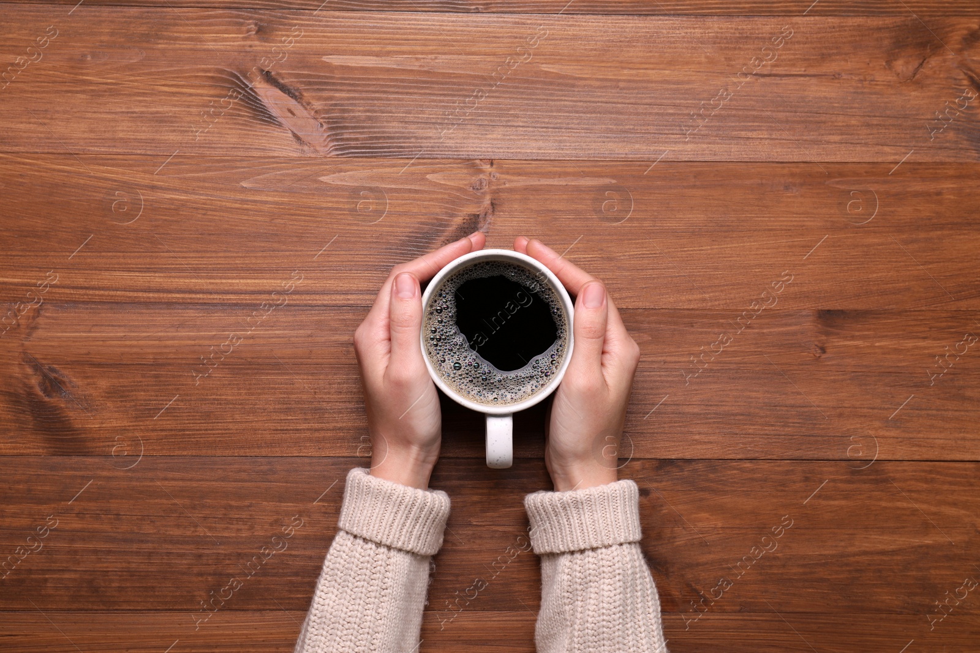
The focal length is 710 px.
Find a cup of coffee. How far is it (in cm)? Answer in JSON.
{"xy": [497, 338], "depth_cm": 40.9}
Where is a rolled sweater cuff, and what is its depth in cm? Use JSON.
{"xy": [393, 513], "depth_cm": 41.1}
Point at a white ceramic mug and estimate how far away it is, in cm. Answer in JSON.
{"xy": [502, 412], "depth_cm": 37.8}
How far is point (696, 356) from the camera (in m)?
0.449
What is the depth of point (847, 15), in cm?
46.0
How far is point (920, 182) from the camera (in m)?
0.459
